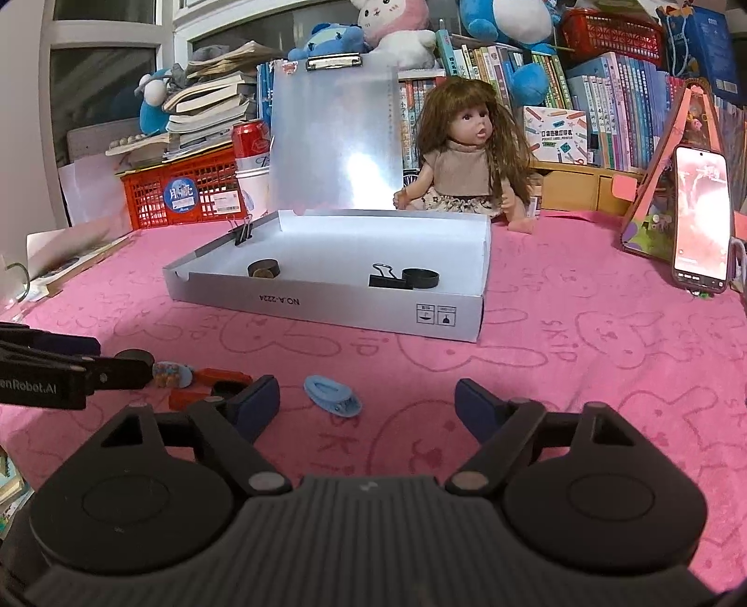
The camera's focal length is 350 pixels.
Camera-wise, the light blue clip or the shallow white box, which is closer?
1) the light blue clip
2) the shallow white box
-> 1)
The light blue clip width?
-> 1.7 cm.
